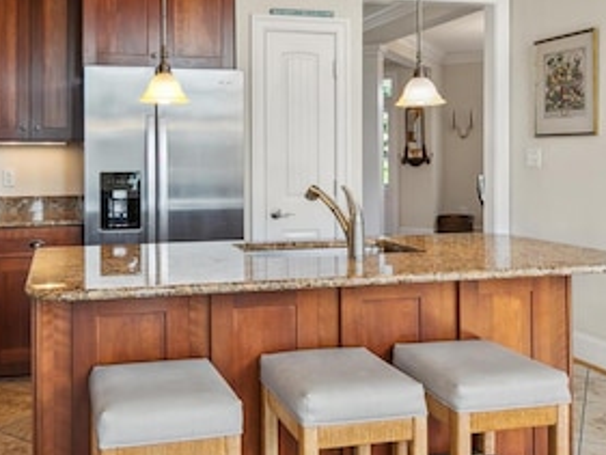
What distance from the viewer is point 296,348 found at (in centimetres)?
210

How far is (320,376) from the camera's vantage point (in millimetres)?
1794

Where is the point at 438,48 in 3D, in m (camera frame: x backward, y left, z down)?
(-8.48, -1.72, -2.38)

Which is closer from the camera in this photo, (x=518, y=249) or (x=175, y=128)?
(x=518, y=249)

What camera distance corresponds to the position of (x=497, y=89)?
14.5ft

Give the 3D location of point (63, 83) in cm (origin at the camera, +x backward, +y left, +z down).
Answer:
(-353, 145, -87)

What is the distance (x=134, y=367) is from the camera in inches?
69.9

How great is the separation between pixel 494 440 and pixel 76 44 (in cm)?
295

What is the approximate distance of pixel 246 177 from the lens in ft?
11.9

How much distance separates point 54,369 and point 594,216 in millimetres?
3260

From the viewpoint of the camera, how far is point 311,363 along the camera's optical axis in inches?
74.6

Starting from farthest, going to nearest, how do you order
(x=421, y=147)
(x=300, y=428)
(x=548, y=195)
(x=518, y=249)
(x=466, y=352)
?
(x=421, y=147)
(x=548, y=195)
(x=518, y=249)
(x=466, y=352)
(x=300, y=428)

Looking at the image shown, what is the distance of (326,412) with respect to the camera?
5.64 feet

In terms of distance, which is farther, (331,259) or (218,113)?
(218,113)

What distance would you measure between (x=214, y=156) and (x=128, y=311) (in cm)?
165

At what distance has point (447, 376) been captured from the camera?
6.29 ft

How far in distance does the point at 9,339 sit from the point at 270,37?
7.51 feet

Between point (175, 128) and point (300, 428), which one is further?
point (175, 128)

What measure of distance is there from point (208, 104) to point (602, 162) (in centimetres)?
228

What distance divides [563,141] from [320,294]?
2638 mm

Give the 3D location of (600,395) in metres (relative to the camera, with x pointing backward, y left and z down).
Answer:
(-3.64, -1.48, 0.84)

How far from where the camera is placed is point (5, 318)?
330 centimetres

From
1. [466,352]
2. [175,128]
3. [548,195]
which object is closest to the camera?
[466,352]
